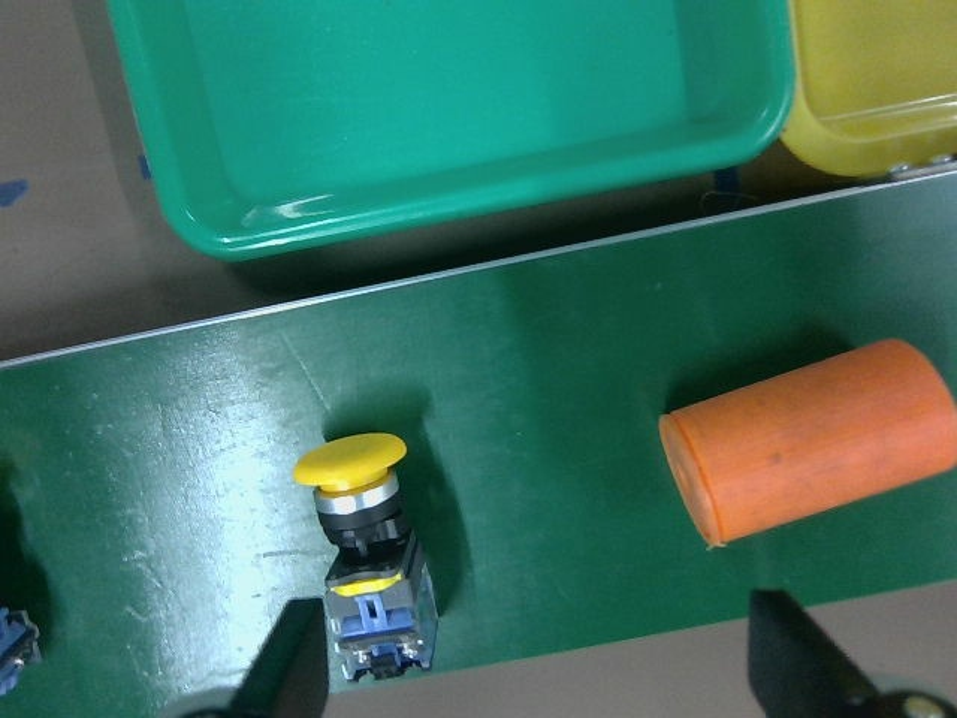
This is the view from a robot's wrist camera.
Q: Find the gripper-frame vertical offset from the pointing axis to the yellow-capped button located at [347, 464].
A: You need 14 mm up.
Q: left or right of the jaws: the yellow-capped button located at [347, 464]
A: I'd say left.
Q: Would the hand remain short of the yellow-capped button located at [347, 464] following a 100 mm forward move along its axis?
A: no
